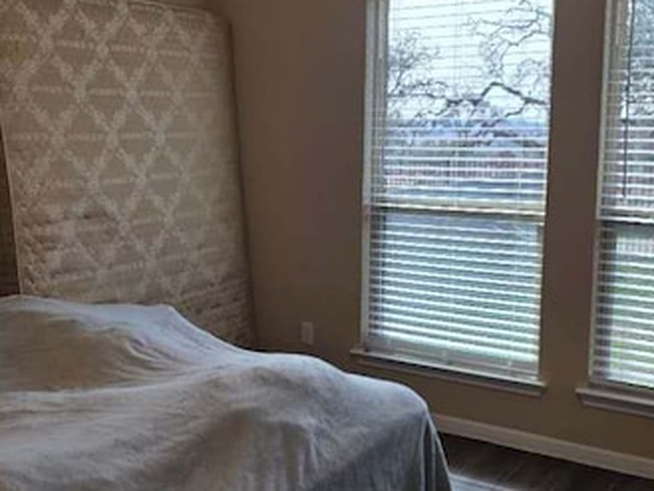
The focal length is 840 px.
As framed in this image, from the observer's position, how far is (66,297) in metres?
3.39

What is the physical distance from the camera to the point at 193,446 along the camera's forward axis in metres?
1.79

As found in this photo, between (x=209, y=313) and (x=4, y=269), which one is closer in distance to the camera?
(x=4, y=269)

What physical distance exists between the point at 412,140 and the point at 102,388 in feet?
6.95

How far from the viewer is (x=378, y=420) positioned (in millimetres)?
2143

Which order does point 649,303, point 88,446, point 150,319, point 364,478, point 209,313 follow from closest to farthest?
point 88,446, point 364,478, point 150,319, point 649,303, point 209,313

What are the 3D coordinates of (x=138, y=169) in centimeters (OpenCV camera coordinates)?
(-85, -34, 373)

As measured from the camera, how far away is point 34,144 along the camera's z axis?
128 inches

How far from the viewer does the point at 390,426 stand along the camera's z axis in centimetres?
216

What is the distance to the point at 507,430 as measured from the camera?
12.3ft

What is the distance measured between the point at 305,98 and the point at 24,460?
2.78 meters

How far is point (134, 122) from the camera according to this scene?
3708mm

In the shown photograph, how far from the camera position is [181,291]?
3.94m

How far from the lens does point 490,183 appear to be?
12.1 feet

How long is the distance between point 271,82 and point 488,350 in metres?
1.67

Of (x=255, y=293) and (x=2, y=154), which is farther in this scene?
(x=255, y=293)

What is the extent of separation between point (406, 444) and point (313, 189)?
2.11 m

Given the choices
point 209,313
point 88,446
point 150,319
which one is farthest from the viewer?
point 209,313

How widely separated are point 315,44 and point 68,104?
1243mm

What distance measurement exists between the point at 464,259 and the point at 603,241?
615mm

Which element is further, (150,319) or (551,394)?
(551,394)

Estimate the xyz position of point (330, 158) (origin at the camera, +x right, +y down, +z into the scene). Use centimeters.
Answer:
(2, -42, 405)

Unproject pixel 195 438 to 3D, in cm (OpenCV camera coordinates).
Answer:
(-29, 42, 181)
